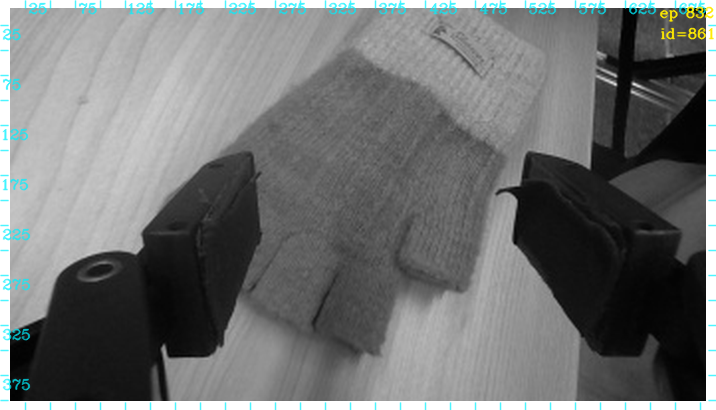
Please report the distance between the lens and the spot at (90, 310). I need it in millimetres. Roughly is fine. 63
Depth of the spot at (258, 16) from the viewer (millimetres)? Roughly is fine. 214
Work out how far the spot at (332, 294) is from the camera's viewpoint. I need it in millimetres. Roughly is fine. 165
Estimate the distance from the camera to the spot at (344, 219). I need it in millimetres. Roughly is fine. 177
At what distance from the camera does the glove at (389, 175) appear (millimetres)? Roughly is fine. 183
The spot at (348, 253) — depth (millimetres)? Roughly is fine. 172
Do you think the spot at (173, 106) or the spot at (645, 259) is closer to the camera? spot at (645, 259)
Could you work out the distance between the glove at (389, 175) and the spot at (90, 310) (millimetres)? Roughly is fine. 134
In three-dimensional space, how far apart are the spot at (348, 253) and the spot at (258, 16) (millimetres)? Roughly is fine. 130
